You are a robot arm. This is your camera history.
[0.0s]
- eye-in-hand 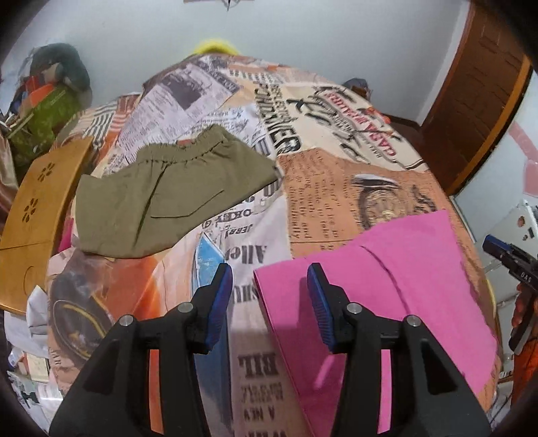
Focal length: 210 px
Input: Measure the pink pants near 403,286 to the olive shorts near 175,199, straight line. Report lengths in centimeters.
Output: 30.3
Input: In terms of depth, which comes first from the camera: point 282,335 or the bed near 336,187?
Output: point 282,335
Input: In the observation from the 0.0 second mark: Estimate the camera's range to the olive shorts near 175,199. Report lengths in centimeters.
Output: 28.5
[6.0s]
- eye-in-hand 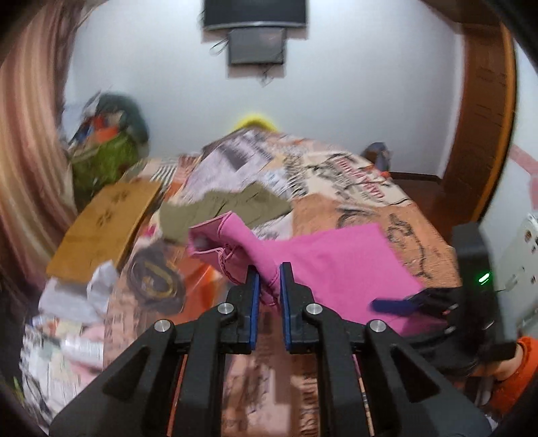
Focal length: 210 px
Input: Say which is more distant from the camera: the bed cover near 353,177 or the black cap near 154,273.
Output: bed cover
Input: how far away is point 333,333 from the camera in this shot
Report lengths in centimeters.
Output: 6.3
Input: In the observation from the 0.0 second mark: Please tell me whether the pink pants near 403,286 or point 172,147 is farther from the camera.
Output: point 172,147
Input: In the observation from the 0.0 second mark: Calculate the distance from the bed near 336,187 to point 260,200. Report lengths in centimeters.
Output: 9.6
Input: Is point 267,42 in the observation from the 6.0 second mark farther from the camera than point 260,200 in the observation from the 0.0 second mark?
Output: Yes
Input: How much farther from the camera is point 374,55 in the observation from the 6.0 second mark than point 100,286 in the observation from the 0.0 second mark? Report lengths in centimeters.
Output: 94.7
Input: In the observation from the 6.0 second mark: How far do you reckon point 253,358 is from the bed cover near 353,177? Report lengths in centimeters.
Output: 59.9
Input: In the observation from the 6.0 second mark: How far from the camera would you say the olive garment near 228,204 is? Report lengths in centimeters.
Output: 55.4
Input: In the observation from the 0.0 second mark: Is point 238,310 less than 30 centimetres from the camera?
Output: Yes
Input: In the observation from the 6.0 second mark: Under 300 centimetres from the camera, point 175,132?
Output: Yes
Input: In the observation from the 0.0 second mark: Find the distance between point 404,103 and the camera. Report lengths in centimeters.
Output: 152.7
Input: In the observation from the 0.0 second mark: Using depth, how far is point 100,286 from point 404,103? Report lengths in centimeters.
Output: 241.5
